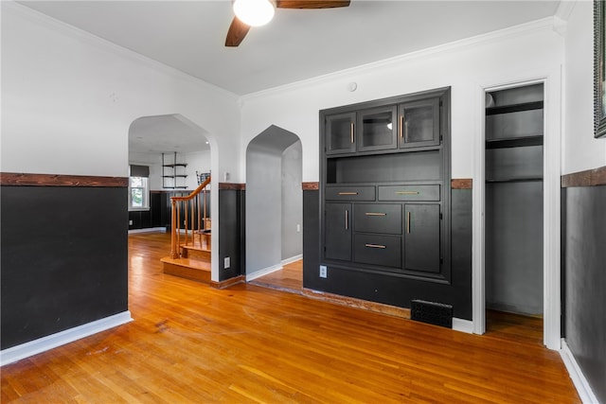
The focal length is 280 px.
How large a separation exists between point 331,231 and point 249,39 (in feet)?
7.03

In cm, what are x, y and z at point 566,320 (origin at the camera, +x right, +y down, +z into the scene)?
(203, 91, 219)

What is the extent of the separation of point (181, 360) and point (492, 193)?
3.35 metres

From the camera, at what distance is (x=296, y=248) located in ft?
18.2

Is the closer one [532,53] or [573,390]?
[573,390]

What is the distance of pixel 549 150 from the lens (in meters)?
2.28

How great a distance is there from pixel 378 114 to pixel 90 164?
2.84 m

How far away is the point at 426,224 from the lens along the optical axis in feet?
9.18

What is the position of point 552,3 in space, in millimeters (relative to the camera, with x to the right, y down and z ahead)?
(1830, -1458, 2090)

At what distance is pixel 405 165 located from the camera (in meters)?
3.11

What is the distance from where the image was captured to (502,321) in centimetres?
281

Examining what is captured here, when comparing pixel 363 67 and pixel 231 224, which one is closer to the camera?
pixel 363 67

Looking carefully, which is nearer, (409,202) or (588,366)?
(588,366)

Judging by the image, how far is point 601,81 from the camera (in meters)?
1.46

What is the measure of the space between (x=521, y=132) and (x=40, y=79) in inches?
171

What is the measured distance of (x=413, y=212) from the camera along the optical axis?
9.37 ft

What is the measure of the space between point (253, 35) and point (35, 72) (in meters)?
1.73

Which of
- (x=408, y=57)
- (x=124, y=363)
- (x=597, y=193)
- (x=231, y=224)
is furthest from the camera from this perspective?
(x=231, y=224)

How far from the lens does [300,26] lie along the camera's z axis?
2371mm

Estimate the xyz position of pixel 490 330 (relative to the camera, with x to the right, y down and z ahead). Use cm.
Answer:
(172, 118, 262)

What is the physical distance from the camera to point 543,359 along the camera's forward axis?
7.05ft

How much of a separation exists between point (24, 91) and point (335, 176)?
291 centimetres

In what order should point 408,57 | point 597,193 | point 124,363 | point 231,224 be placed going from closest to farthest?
point 597,193
point 124,363
point 408,57
point 231,224
